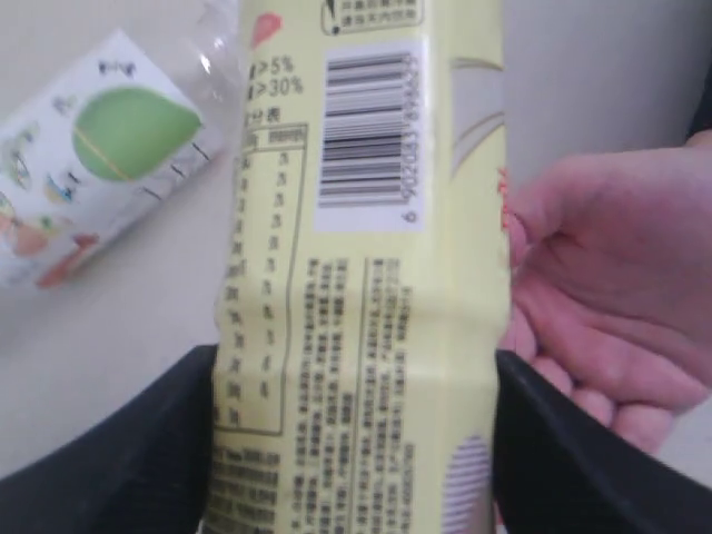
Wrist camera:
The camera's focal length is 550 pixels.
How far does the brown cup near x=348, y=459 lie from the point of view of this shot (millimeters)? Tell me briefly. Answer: I can't answer that: there isn't a brown cup in the photo.
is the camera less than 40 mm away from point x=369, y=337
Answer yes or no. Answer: No.
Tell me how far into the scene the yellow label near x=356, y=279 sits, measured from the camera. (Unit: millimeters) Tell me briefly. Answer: I'd say 87 mm.
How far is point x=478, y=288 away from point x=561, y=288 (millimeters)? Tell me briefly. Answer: My estimate is 117 mm.
